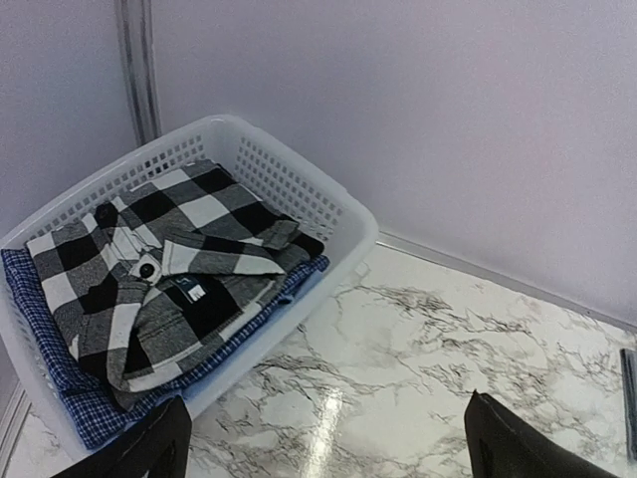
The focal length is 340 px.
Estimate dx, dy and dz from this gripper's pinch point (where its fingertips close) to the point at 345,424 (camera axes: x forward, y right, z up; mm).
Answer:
(219, 21, -131)

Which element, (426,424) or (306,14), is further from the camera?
(426,424)

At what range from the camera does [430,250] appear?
1.557 ft

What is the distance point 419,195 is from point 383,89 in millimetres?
148

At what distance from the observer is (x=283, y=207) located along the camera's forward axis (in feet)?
1.310

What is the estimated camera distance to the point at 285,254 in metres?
0.306

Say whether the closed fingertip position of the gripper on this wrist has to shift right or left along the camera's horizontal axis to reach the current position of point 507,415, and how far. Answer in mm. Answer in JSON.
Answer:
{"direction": "right", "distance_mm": 47}

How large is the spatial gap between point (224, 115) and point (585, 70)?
41.8 centimetres

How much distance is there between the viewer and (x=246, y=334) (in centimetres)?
23.8

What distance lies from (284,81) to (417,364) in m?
0.357

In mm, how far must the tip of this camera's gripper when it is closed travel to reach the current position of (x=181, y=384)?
156

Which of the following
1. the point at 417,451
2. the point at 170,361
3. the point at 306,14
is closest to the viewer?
the point at 170,361

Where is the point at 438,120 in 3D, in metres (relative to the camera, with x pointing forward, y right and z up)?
(0.332, 0.123, 0.134)

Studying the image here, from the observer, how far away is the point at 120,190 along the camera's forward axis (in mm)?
329

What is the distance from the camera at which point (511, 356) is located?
0.394 m

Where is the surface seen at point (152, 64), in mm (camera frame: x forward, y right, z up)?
(353, -222, 234)

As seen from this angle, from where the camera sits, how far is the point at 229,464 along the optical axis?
0.872 ft

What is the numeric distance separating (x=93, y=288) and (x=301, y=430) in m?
0.235

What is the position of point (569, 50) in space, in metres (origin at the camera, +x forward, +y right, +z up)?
(0.225, 0.235, 0.187)

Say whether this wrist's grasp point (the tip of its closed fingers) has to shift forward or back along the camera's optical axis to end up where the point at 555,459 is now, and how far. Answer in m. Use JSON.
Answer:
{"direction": "back", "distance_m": 0.042}

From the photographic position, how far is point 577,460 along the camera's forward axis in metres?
0.048

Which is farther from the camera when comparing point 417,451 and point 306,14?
point 417,451

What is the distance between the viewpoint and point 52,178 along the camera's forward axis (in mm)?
296

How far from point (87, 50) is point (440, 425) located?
0.583 metres

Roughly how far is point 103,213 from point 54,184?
0.101 meters

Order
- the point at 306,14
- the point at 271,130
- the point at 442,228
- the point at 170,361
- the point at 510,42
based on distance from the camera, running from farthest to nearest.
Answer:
the point at 442,228 > the point at 271,130 > the point at 306,14 > the point at 510,42 > the point at 170,361

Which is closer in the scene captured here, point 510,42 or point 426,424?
point 510,42
